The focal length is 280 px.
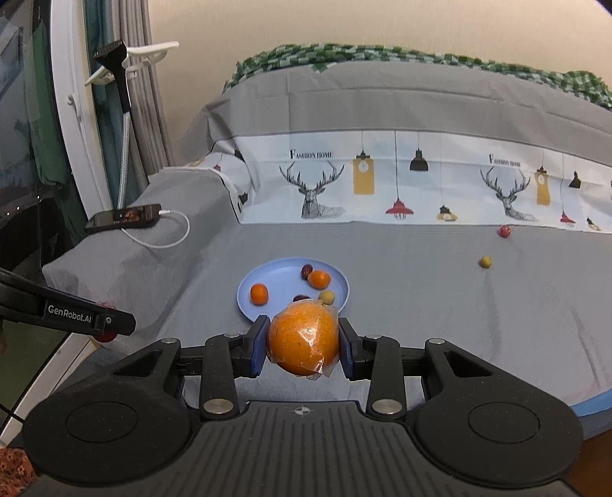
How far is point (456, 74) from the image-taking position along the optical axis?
0.639 m

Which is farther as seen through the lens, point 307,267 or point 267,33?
point 267,33

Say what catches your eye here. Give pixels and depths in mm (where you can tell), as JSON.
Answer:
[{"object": "blue plate", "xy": [247, 306], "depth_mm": 487}, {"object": "small red fruit", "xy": [504, 231], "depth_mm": 595}, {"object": "small yellow-green fruit", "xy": [485, 262], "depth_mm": 522}, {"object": "black phone", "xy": [124, 217], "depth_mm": 467}, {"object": "film-wrapped orange", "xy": [303, 340]}]

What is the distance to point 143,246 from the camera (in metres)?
0.437

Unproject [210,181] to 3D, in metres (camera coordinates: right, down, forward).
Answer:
(-0.232, -0.188, 0.673)

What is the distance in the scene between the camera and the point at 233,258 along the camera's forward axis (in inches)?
25.21

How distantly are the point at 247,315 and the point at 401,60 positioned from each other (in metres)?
0.844

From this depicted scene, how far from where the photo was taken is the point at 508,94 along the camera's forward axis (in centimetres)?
60.3

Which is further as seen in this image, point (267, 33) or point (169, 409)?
point (267, 33)

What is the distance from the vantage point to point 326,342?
0.375ft

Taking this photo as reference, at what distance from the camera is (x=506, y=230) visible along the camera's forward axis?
1.939 ft

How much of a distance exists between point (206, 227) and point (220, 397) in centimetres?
60.5

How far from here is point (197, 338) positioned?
438mm

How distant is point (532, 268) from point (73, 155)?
1.580m

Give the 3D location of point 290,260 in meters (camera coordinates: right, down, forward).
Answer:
(-0.027, 0.008, 0.571)

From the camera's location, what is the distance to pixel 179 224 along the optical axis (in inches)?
20.45

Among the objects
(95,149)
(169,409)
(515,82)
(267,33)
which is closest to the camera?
(169,409)

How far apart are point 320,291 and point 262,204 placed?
0.406 meters
